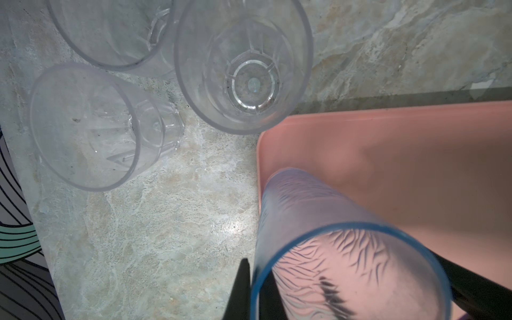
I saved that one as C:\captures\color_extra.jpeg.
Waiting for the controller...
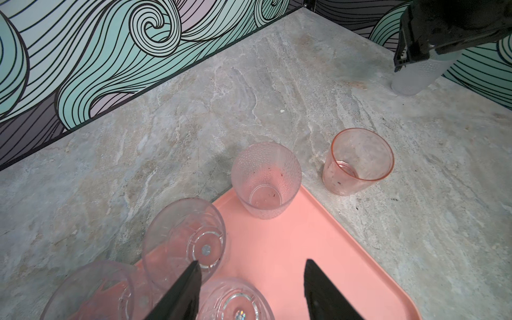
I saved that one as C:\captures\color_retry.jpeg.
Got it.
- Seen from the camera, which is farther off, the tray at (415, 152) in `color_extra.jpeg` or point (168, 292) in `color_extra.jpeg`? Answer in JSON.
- {"result": "point (168, 292) in `color_extra.jpeg`"}
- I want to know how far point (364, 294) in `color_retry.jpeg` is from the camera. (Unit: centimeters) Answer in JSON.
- {"result_cm": 22}
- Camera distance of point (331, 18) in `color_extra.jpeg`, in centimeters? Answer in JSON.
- {"result_cm": 17}
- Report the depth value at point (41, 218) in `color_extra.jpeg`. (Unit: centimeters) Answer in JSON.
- {"result_cm": 26}
